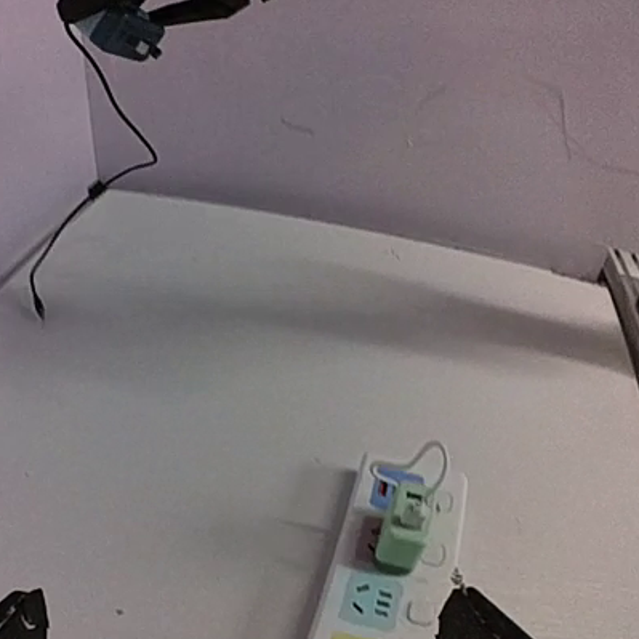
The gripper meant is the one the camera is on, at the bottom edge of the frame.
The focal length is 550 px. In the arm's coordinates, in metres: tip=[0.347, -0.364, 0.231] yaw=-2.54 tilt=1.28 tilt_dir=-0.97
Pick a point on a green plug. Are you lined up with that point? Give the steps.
Green plug: at (407, 519)
Where the gripper would land if lowered straight down: below the image
Error right in the image ~ 0.095 m
Error up in the image ~ 0.117 m
Image right, in the arm's axes = (cos(yaw), sin(yaw)) = (cos(-2.54), sin(-2.54)) = (-0.824, -0.566)
Image up, in the arm's axes = (-sin(yaw), cos(yaw)) = (0.566, -0.824)
Move = error right * image right + error up * image up = 0.095 * (-0.824, -0.566) + 0.117 * (0.566, -0.824) = (-0.012, -0.150) m
Target = tip + move = (0.347, -0.364) + (-0.012, -0.150) = (0.335, -0.514) m
Distance to move = sqrt((-0.012)**2 + (-0.150)**2) = 0.150 m
Lined up (within 0.02 m)? 0.150 >= 0.02, so no
